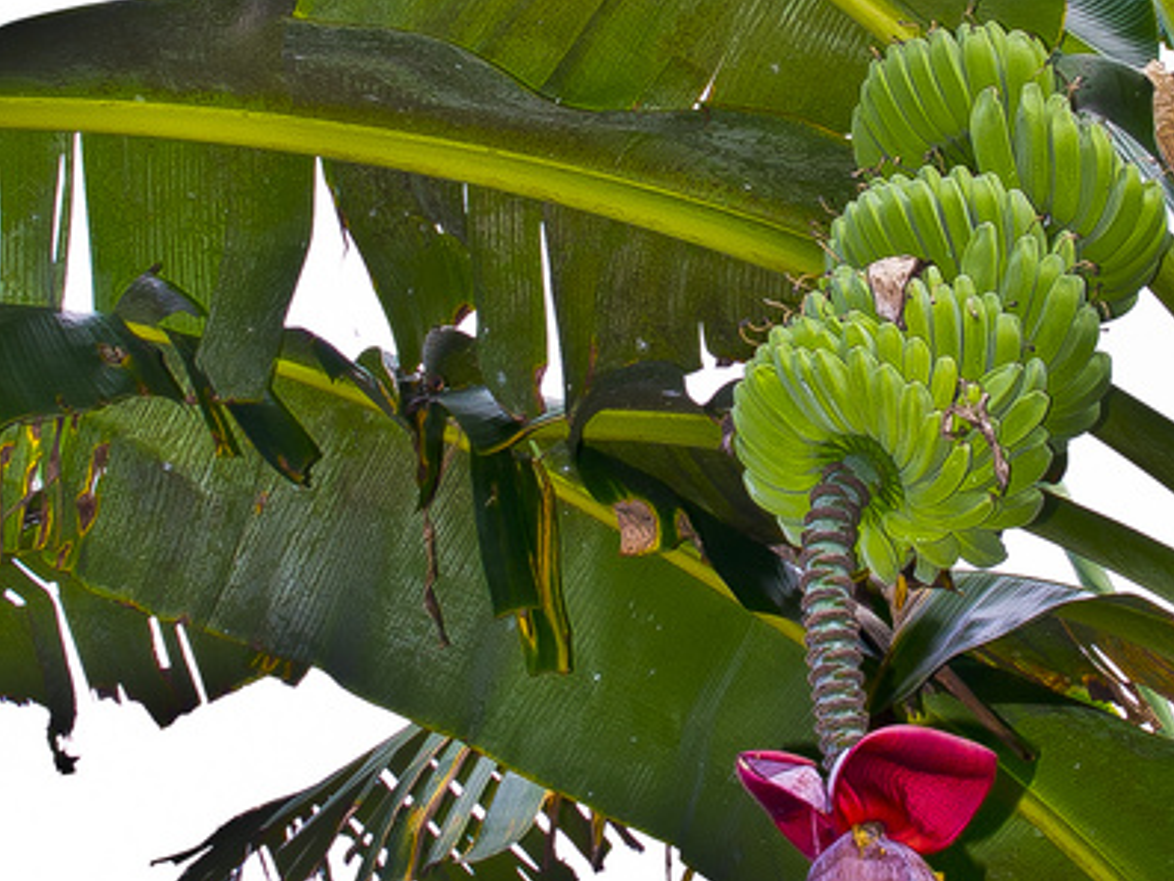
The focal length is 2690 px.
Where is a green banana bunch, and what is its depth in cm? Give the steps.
Location: (953, 303)
Opposite edges: (862, 566), (1042, 48)
Size in pixels = √((1042 - 862)² + (566 - 48)²) = 548 px
Physical size ≈ 38.5 cm
Depth = focal length × physical size / size in pixels = 2690 × 38.5 / 548 = 189.0 cm
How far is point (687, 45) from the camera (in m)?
2.638
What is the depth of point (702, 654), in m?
2.945
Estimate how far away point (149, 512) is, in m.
2.867
